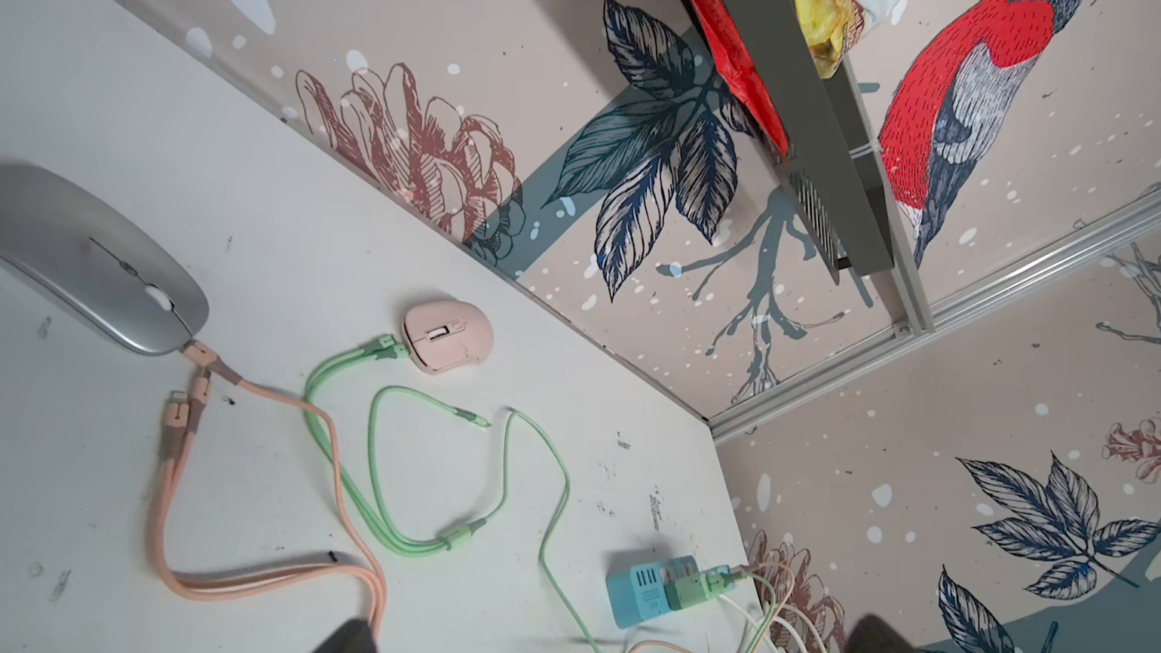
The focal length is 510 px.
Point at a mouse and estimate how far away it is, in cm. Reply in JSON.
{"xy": [16, 208], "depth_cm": 24.7}
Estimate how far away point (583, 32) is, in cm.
47.9
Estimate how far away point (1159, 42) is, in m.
0.58
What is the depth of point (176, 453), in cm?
26.7
